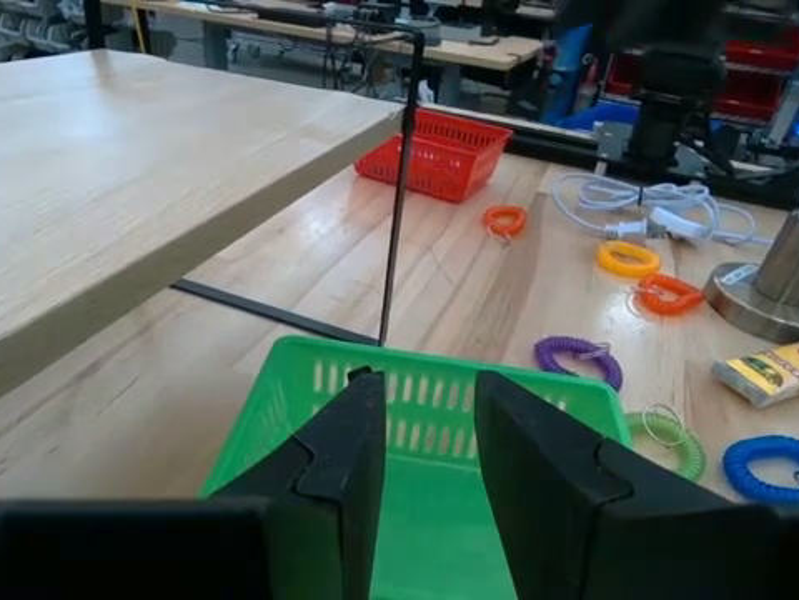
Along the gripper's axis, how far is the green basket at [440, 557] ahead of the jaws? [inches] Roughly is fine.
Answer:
3
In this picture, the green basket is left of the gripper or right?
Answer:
right
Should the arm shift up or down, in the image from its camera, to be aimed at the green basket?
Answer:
down
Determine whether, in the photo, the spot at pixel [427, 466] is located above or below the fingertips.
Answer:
below
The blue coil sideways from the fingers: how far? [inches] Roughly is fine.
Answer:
right 8
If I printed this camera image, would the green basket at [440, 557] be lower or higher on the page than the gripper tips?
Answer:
lower
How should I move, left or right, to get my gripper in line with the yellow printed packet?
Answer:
right
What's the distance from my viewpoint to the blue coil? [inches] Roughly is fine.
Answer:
11
